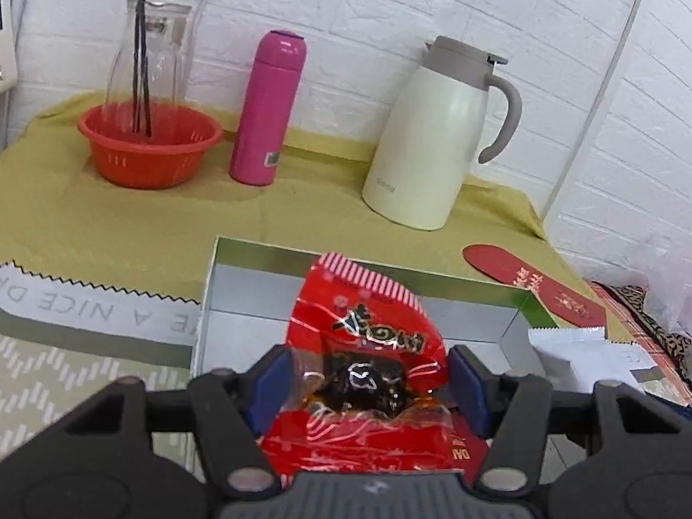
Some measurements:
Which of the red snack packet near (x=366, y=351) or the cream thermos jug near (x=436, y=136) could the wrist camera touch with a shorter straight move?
The red snack packet
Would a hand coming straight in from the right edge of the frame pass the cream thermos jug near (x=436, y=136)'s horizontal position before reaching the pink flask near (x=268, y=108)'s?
Yes
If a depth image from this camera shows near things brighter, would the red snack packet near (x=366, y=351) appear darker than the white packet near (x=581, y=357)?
No
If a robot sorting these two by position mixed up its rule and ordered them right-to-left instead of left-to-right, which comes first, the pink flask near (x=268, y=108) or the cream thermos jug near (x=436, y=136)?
The cream thermos jug
